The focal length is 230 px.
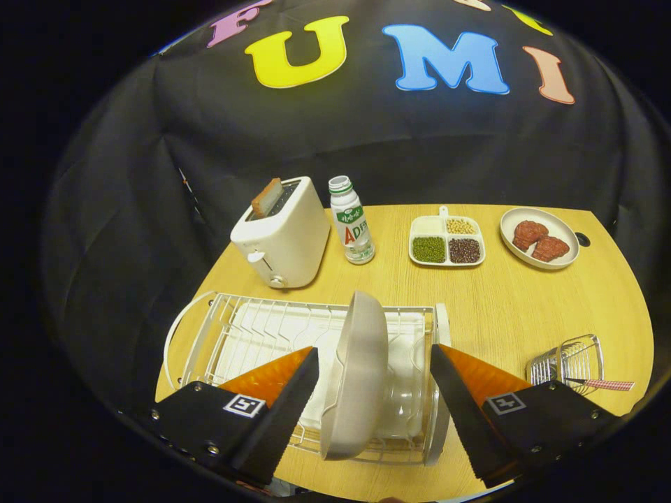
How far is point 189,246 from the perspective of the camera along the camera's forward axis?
2.613 ft

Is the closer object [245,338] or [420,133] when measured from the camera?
[245,338]

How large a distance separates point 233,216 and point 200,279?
0.343 m

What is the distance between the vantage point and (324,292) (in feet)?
1.413

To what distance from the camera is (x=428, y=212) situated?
544mm

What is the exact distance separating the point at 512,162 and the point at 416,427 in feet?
2.661

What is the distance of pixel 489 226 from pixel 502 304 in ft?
0.800

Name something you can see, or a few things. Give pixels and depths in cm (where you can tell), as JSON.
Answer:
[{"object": "dish rack", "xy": [231, 335], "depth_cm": 40.0}, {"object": "plate", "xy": [359, 377]}, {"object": "small wire basket", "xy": [567, 360]}, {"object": "bottle", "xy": [351, 220], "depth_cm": 37.6}, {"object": "tray", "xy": [447, 241], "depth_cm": 42.8}, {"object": "spoon", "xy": [598, 383]}]

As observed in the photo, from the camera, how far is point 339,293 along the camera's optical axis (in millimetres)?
421

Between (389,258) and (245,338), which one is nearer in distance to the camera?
(245,338)

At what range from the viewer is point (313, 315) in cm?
38.5

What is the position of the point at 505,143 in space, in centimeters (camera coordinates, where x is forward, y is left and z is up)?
(47.0, -48.5, 39.0)

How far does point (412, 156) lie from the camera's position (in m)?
0.577

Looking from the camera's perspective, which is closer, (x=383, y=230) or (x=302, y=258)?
(x=302, y=258)

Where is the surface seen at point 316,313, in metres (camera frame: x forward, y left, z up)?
(0.386, 0.036, -0.122)

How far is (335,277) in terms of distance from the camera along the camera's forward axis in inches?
17.83

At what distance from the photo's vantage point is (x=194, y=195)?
750mm

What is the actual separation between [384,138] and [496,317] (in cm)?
56.7
